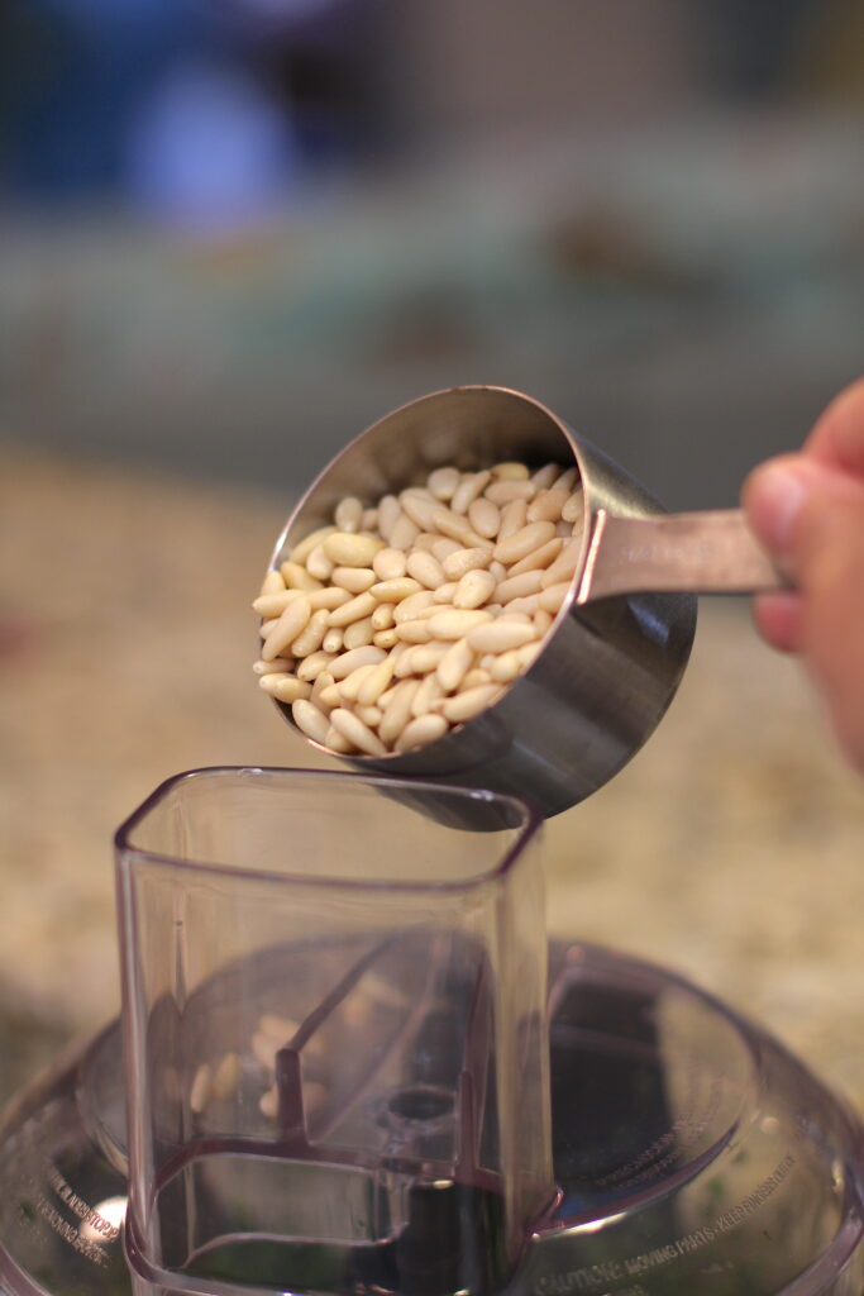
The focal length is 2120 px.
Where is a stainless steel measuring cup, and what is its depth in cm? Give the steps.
Pixel: (597, 615)
Opposite edges: (434, 394), (640, 744)
Size in the image = sqrt((640 - 434)**2 + (744 - 394)**2) = 406 px
Physical size ~ 7.3 cm
Distance = focal length * physical size / size in the image = 2120 * 7.3 / 406 = 38.1 cm
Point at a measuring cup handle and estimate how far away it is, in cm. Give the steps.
Pixel: (676, 554)
Opposite edges: (587, 557), (765, 554)
Size in the image = sqrt((765 - 587)**2 + (557 - 554)**2) = 178 px
Physical size ~ 3.0 cm
Distance = focal length * physical size / size in the image = 2120 * 3.0 / 178 = 35.7 cm
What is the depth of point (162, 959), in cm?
37.2
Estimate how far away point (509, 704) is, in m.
0.368
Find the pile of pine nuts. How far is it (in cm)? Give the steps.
Pixel: (419, 605)
Opposite edges: (281, 701), (580, 489)
Size in the image = sqrt((580 - 281)**2 + (701 - 489)**2) = 367 px
Physical size ~ 7.0 cm
Distance = focal length * physical size / size in the image = 2120 * 7.0 / 367 = 40.4 cm
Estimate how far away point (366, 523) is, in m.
0.428
